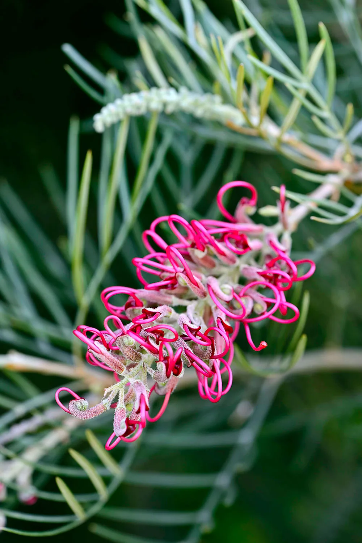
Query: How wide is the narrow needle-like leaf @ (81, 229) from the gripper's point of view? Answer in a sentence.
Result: The width across the narrow needle-like leaf @ (81, 229) works out to 3 millimetres.
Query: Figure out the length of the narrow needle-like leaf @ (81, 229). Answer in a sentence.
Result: At its longest, the narrow needle-like leaf @ (81, 229) measures roughly 46 millimetres.
